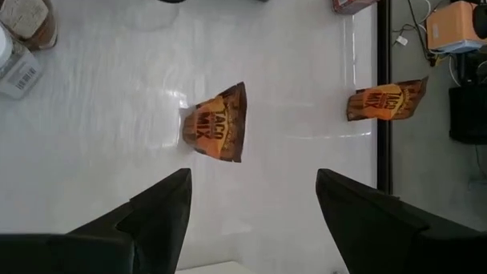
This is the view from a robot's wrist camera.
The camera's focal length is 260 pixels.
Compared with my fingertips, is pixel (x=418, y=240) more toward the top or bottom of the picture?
bottom
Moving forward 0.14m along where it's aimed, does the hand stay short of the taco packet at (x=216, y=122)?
yes
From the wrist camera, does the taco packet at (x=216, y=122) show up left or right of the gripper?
left
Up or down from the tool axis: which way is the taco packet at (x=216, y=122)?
down
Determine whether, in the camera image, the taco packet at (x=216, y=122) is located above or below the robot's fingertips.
above
